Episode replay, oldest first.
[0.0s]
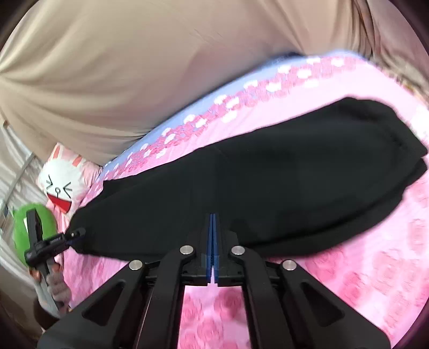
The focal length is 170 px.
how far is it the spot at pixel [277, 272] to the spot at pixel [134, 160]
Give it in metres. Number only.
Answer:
0.540
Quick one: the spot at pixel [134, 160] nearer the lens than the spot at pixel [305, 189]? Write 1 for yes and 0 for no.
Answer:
0
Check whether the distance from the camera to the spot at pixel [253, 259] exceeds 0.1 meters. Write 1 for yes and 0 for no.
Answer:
0
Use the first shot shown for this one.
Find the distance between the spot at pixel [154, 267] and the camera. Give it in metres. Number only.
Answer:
0.070
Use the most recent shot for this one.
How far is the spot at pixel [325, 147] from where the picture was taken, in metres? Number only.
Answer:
0.134
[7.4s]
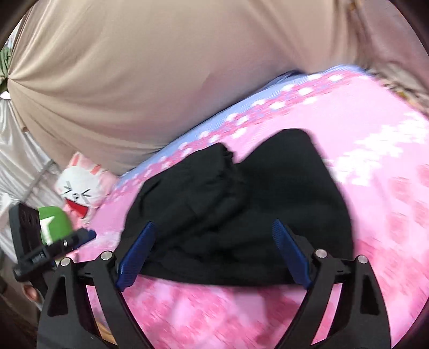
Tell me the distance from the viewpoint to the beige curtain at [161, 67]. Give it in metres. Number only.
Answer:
0.381
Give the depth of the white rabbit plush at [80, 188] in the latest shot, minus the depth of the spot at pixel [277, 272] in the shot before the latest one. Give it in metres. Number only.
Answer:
0.632
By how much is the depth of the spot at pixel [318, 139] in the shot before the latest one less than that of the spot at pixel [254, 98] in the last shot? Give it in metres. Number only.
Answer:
0.334
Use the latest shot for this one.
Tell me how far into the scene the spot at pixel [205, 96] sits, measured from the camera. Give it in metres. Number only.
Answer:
0.482
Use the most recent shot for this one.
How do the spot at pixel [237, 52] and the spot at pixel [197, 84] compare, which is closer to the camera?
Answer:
spot at pixel [237, 52]
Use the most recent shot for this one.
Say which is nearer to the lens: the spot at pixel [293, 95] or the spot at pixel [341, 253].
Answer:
spot at pixel [341, 253]
